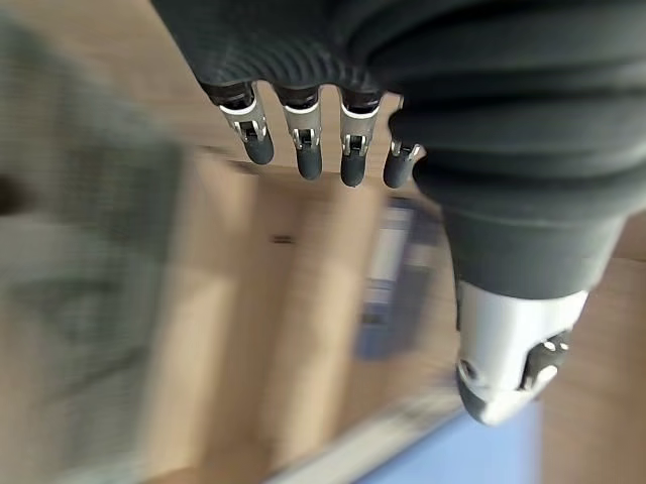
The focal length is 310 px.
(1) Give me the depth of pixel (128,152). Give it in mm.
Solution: 623 mm
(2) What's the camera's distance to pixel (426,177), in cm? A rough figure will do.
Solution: 7 cm
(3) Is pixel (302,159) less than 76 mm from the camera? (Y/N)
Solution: N
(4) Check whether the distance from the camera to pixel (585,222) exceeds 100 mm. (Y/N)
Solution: N
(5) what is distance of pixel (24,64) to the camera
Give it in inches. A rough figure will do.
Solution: 19 in
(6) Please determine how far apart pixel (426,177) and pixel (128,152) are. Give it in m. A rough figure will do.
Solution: 0.72 m
